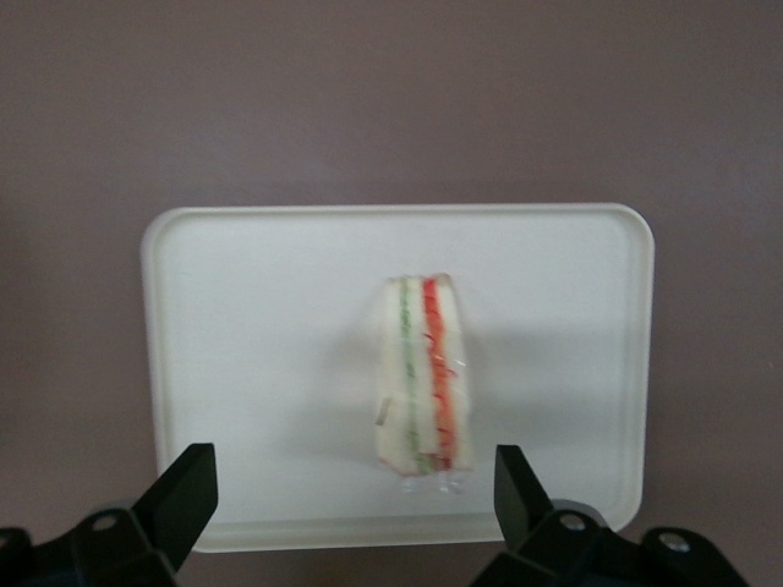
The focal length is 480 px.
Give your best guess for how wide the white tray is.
About 26.8 cm
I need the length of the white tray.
About 38.5 cm
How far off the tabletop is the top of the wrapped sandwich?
About 9.9 cm
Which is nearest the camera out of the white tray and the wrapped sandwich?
The wrapped sandwich
